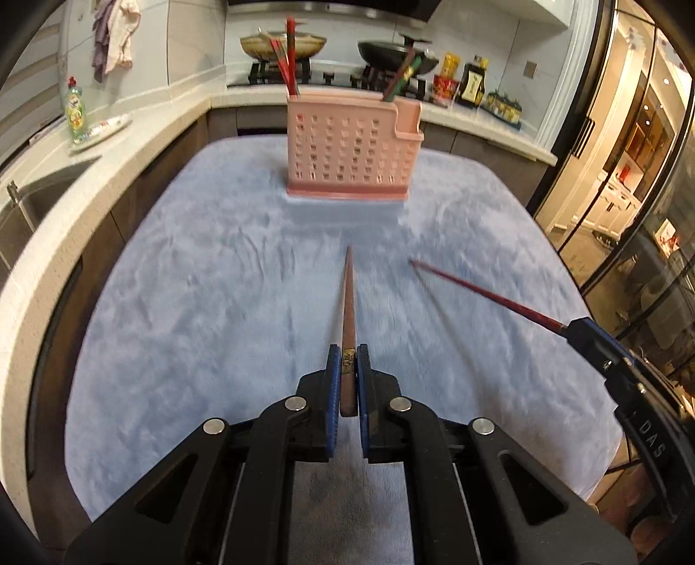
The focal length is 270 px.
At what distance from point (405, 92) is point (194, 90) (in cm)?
75.2

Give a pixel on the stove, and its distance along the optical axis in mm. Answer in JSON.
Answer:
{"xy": [261, 74], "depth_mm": 711}

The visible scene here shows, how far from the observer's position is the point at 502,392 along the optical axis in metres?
0.215

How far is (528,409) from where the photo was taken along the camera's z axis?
202 millimetres

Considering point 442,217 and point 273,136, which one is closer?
point 442,217

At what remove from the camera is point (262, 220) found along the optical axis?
12.81 inches

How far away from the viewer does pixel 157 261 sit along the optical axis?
0.856 ft

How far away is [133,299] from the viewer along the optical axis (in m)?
0.225

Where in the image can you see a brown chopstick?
[349,304]

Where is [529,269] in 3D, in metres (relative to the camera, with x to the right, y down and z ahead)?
(0.273, -0.019, 0.336)

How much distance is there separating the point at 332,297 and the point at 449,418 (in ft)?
0.524

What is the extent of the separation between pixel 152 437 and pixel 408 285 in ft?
0.966

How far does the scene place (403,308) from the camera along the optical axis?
26.6cm

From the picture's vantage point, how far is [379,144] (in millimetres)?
317

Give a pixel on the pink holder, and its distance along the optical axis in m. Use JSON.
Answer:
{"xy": [352, 152], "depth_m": 0.322}

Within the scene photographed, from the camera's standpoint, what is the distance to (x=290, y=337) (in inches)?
9.11

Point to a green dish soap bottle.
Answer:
(76, 111)

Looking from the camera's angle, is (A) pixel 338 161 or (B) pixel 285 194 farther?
(B) pixel 285 194

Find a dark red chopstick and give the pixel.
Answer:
(487, 296)

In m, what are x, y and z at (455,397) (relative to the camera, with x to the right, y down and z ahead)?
(0.096, 0.104, 0.211)

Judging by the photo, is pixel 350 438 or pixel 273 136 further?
pixel 273 136

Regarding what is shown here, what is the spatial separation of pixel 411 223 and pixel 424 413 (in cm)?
31.8
